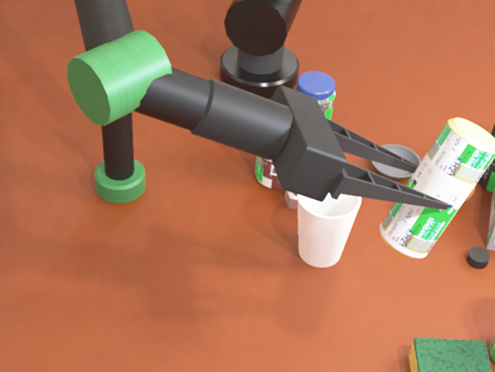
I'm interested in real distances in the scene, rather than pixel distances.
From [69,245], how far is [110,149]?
0.488ft

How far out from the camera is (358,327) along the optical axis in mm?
1144

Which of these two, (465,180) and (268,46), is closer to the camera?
(465,180)

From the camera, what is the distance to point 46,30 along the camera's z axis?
1.616 meters

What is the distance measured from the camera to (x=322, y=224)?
1.144 metres

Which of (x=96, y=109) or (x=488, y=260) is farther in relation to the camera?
(x=488, y=260)

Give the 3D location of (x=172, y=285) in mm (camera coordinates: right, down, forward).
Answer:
(-104, 138, 1178)

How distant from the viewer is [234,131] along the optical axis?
706 millimetres

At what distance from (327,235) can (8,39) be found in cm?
77.7

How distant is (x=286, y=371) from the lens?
1086 millimetres

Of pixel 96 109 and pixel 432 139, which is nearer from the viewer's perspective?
pixel 96 109

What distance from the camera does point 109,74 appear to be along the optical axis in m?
0.653

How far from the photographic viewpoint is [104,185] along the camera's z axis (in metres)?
1.269

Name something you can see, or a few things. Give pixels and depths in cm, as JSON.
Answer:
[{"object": "cap", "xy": [478, 257], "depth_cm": 123.0}]

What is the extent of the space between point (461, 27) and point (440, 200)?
1022mm

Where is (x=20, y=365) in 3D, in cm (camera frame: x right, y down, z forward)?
(-28.5, 22.5, 106.9)

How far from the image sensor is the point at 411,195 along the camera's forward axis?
0.753m

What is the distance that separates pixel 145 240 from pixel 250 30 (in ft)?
1.353
